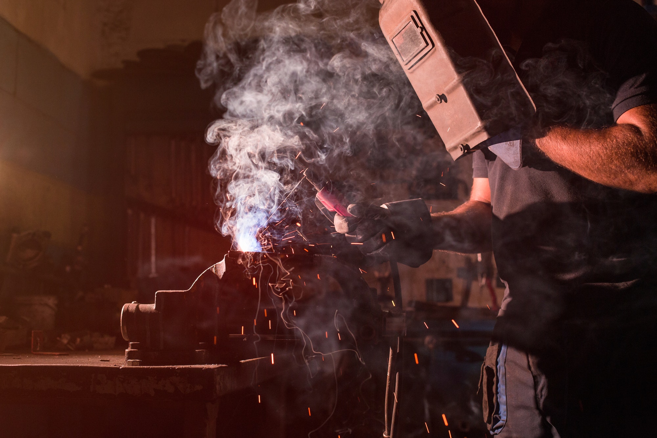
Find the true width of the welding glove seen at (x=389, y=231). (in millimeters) Around 134 mm, I'd say.
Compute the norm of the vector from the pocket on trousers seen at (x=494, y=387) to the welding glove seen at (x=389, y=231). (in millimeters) Looks like 390 mm.
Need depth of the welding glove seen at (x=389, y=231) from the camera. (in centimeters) Estimated at 115.5 cm.
